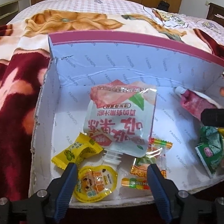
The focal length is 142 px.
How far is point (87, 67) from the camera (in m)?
0.176
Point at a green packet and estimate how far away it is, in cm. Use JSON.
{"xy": [209, 153], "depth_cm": 14.0}
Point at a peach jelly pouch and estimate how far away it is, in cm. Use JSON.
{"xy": [119, 119], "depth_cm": 13.2}
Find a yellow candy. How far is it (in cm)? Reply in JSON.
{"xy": [76, 153], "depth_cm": 13.5}
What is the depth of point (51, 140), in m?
0.157
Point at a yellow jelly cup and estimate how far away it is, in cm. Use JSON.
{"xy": [94, 183], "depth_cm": 12.3}
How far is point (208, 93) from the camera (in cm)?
22.5
